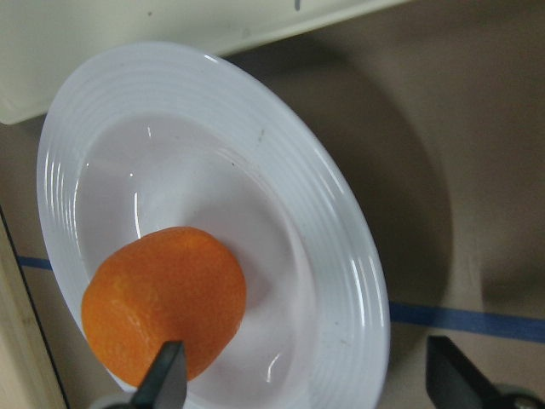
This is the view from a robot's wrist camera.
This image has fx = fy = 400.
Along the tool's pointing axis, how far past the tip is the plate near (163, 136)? 0.042 metres.
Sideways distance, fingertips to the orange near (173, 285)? Left: 0.055 metres.
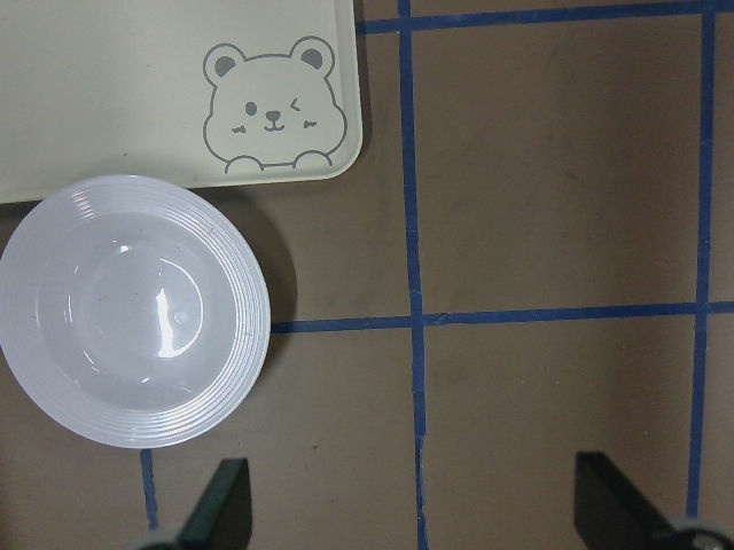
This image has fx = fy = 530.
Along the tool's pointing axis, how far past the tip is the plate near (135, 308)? 0.292 metres.
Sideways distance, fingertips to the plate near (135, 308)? Left: 0.210 metres.
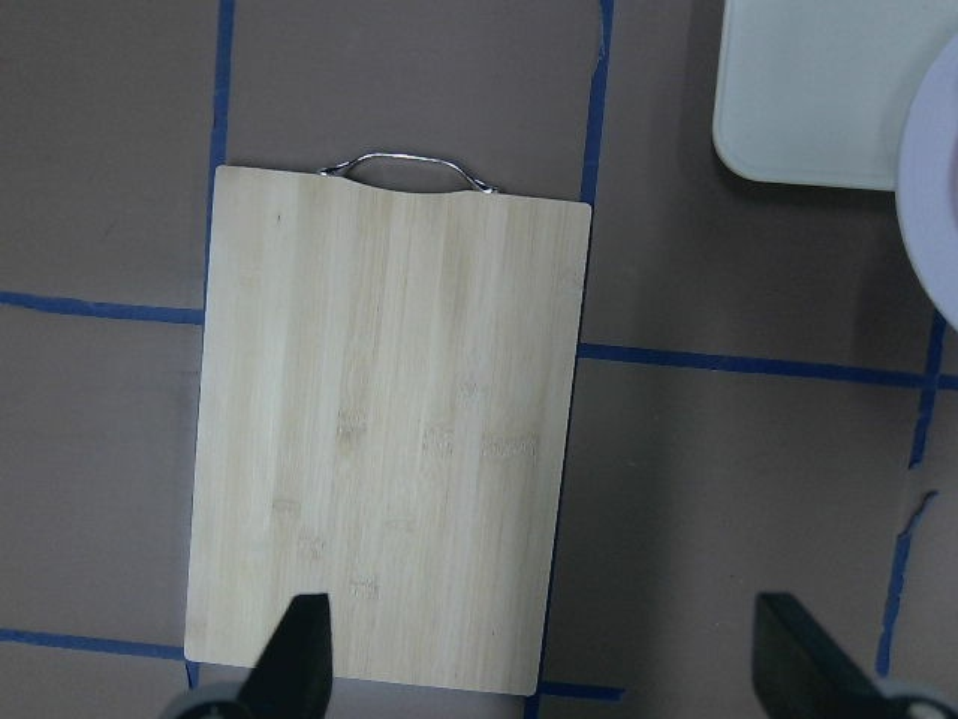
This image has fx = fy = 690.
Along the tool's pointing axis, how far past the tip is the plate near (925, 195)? 0.210 metres.
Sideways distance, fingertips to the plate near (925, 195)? Right: 0.212 metres.
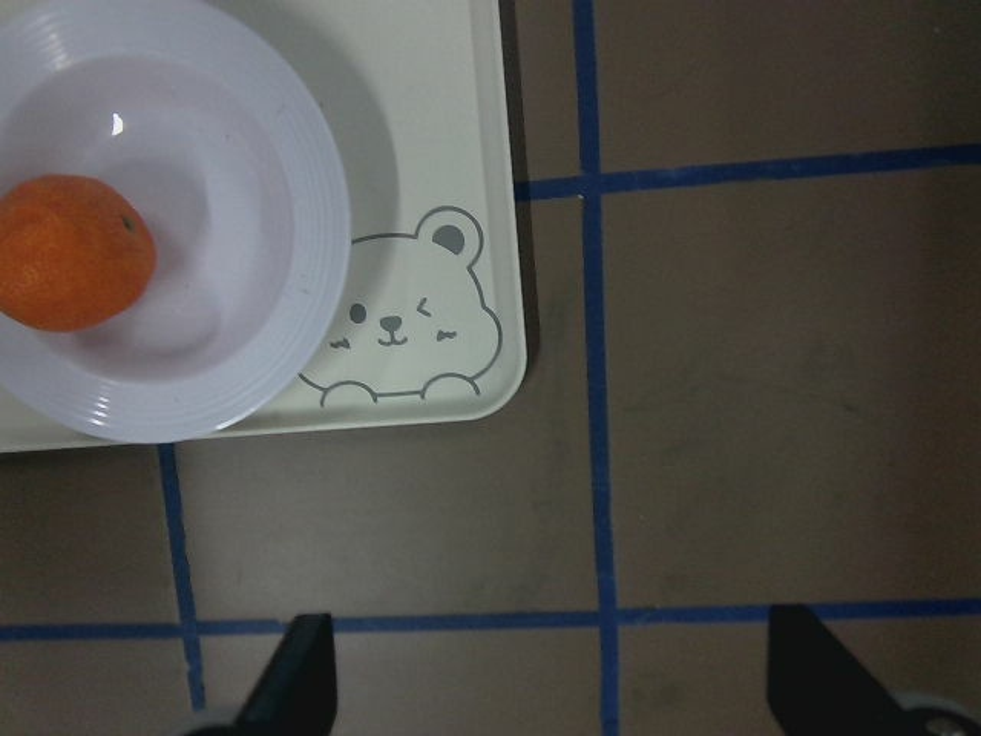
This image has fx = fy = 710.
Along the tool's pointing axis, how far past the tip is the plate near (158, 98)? 0.217 metres.
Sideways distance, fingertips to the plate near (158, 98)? Left: 0.181 metres.
